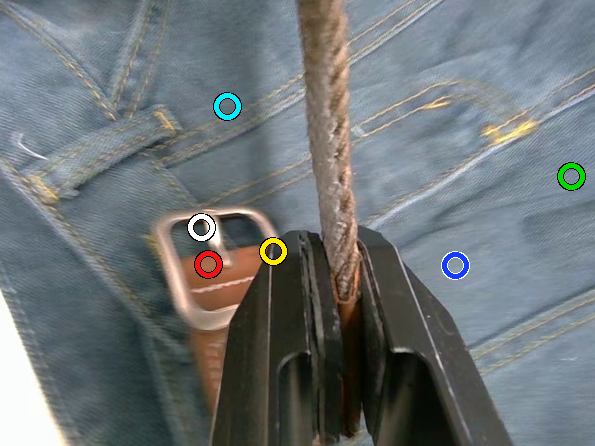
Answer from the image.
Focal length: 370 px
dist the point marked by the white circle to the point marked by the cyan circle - 6.0 cm
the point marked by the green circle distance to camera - 14.9 cm
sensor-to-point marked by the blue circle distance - 14.4 cm
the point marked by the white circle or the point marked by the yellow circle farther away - The point marked by the white circle
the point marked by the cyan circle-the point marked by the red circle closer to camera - The point marked by the red circle
